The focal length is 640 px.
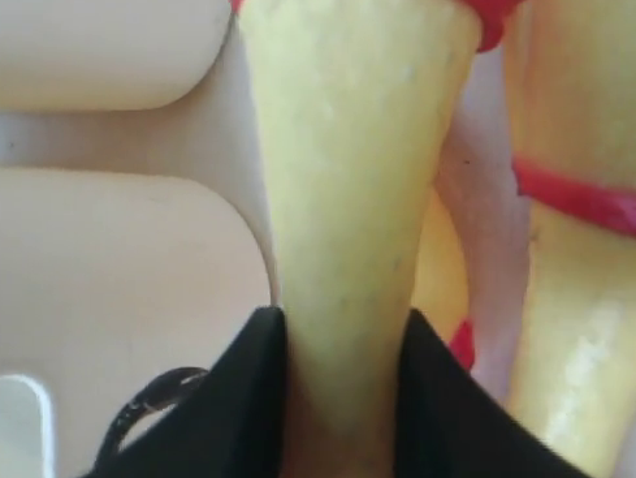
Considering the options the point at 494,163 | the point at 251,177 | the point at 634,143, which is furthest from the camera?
the point at 251,177

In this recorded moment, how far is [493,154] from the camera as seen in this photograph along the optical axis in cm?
18.0

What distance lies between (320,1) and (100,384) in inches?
4.93

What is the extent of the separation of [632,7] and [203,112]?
0.179 m

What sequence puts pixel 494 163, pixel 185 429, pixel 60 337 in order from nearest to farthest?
pixel 185 429 < pixel 60 337 < pixel 494 163

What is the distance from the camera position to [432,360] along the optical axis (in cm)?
9.1

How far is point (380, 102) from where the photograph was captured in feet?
0.277

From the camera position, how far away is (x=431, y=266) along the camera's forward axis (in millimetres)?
168

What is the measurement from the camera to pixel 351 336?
96 mm

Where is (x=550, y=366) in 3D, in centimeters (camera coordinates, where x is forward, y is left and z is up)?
(13.5, -4.8, -2.6)

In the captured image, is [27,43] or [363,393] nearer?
[363,393]

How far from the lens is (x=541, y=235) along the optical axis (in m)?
0.131

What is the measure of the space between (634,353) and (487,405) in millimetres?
62

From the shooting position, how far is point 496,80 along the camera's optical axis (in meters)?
0.178

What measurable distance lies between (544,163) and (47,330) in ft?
0.390

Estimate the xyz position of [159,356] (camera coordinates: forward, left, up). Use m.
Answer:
(0.187, 0.045, -0.033)

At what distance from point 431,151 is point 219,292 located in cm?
13.1

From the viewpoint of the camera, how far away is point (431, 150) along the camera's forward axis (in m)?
0.091

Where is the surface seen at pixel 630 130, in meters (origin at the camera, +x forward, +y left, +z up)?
(0.110, -0.054, 0.019)

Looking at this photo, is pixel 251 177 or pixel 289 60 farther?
pixel 251 177

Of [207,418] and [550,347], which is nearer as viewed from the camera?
[207,418]

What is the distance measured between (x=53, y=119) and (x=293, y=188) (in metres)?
0.265

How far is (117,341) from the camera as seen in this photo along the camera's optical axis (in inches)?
6.86
